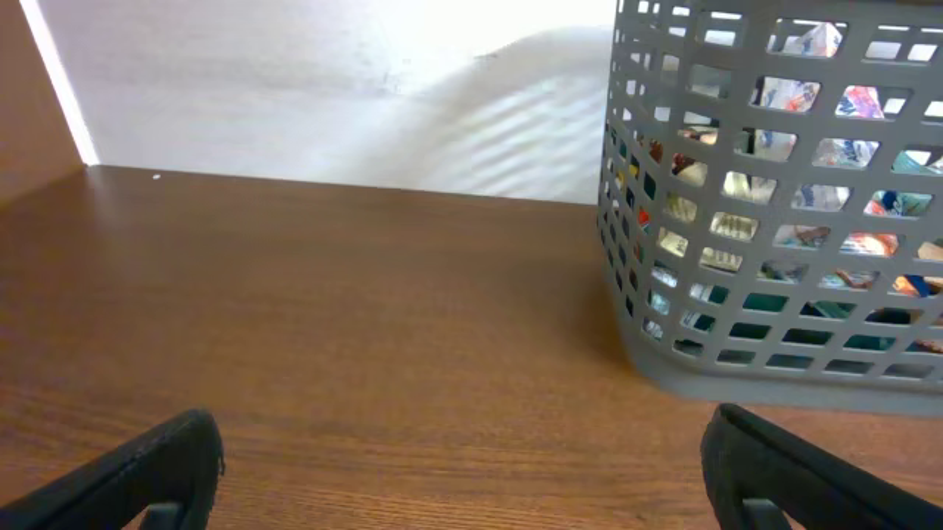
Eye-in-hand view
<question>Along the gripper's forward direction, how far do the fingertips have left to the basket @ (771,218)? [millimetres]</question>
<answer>153</answer>
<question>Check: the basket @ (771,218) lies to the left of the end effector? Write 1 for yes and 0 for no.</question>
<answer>0</answer>
